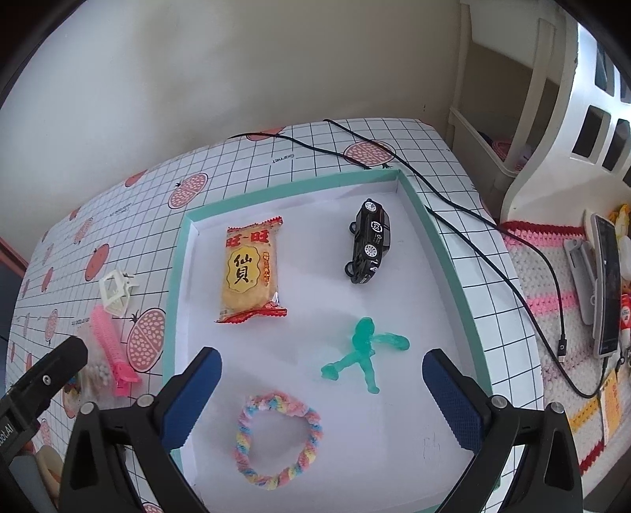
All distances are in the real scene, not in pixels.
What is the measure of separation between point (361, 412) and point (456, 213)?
0.700 ft

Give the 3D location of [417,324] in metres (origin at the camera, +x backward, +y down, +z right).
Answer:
(-0.175, 0.035, 0.075)

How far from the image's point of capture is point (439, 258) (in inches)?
7.07

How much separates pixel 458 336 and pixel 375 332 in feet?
0.217

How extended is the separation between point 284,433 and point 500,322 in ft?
0.649

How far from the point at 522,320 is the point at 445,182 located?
0.177 metres

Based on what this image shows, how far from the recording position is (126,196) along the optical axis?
0.335m

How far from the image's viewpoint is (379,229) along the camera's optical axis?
0.606ft

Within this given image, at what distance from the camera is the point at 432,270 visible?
0.194 m

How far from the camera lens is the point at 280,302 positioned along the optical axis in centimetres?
19.7

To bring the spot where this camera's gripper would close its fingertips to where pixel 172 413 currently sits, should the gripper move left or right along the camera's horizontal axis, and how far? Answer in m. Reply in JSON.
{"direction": "left", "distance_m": 0.050}

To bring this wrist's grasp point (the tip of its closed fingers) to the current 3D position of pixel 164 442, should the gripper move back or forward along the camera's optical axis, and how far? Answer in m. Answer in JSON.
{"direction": "back", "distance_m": 0.078}

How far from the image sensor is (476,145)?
0.943 feet

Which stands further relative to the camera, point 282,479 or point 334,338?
point 334,338

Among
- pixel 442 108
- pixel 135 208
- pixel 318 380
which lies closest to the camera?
pixel 318 380

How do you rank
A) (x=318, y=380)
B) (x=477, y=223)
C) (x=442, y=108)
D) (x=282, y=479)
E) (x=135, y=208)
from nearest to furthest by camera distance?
(x=282, y=479), (x=318, y=380), (x=477, y=223), (x=135, y=208), (x=442, y=108)

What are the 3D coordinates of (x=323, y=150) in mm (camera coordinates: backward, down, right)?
(-288, -169, 4)

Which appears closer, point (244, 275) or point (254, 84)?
point (244, 275)

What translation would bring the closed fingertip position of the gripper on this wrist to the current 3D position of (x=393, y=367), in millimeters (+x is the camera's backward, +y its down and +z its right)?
(-34, 28, 52)

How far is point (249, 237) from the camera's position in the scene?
7.82 inches

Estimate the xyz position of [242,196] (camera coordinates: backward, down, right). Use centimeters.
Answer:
(-22.5, -8.3, -7.7)

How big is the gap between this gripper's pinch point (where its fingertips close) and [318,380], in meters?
0.052

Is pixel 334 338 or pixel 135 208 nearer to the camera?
pixel 334 338

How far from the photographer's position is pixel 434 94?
1.064 feet

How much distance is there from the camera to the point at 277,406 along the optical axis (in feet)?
0.472

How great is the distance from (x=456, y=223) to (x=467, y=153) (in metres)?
0.239

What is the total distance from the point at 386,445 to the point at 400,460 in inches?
0.67
